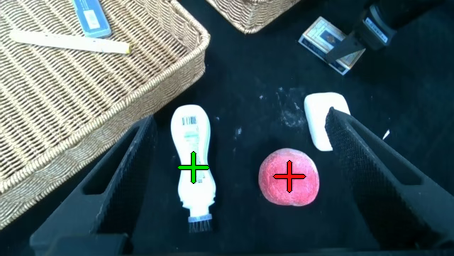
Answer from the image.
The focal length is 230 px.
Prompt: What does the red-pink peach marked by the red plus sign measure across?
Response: Probably around 67 mm.

